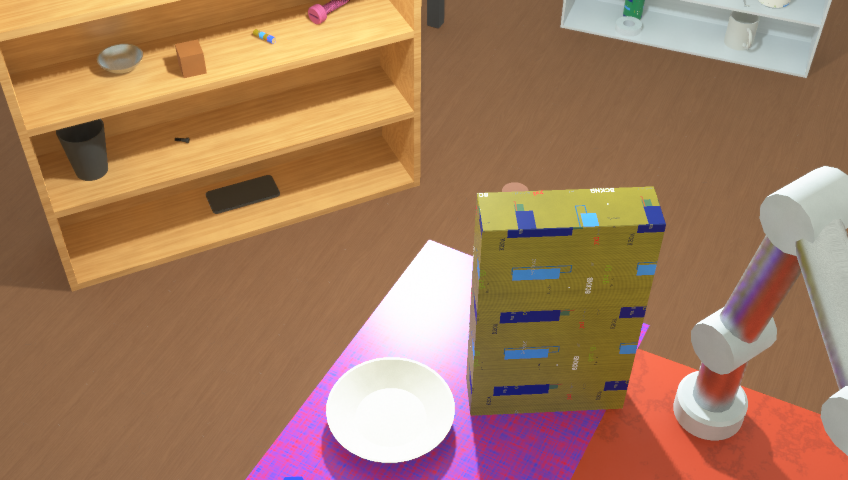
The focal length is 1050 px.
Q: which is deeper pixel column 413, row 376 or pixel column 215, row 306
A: pixel column 215, row 306
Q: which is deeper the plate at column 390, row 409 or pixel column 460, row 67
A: pixel column 460, row 67
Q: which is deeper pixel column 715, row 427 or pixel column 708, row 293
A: pixel column 708, row 293
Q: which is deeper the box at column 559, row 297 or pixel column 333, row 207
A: pixel column 333, row 207
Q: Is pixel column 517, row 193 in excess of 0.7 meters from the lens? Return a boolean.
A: True
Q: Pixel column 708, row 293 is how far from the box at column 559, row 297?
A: Around 1.20 meters.
